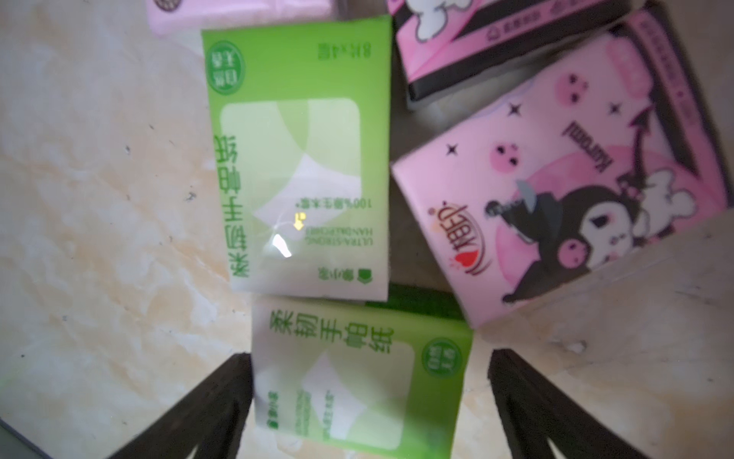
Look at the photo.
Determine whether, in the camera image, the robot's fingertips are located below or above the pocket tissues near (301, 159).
Below

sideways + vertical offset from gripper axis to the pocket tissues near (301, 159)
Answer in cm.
Left: 1.9 cm and up: 7.1 cm

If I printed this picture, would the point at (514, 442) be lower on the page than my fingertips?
Yes

